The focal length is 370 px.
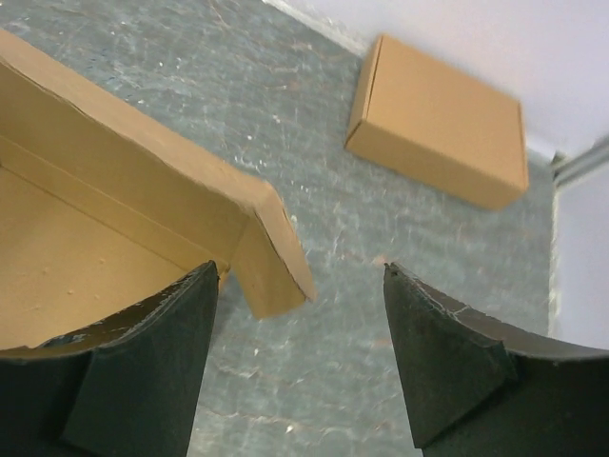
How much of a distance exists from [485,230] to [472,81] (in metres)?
0.236

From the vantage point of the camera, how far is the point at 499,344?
7.0 centimetres

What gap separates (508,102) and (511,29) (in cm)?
10.9

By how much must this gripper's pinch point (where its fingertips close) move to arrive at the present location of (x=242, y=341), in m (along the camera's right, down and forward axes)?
(-0.061, 0.096, 0.226)

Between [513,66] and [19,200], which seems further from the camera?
[513,66]

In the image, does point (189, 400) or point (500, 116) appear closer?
point (189, 400)

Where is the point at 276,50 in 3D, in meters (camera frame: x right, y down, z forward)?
(-0.042, -0.269, 0.557)

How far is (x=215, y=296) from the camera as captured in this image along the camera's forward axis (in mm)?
145

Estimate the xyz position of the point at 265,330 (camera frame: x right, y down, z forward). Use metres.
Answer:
(-0.040, 0.105, 0.387)

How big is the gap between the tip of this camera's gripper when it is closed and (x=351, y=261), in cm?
31.0

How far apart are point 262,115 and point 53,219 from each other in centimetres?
27.5

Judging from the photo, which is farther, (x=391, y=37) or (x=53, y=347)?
(x=391, y=37)

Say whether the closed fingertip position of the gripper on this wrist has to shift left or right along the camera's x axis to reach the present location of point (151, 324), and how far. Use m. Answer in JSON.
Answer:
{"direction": "left", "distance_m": 0.034}

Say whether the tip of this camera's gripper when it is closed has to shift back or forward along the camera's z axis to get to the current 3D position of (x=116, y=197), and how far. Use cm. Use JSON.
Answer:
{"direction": "forward", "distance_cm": 16.1}

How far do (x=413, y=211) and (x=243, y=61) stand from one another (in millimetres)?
322

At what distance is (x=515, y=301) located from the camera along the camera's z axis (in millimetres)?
511

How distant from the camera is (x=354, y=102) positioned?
21.65 inches

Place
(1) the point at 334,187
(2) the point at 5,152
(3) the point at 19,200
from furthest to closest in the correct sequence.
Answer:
(1) the point at 334,187 > (3) the point at 19,200 > (2) the point at 5,152

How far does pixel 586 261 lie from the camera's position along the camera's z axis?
55.6 cm

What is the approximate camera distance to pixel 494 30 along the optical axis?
1.739 feet

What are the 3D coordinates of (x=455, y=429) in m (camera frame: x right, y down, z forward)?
(0.034, 0.045, 0.082)

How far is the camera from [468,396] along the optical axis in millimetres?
75

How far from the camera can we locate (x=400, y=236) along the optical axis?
19.37 inches

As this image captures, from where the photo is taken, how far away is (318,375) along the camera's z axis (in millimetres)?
386

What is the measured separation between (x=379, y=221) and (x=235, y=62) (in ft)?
0.985

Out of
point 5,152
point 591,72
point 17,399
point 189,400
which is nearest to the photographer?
point 17,399

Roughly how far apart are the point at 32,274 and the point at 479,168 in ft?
1.734
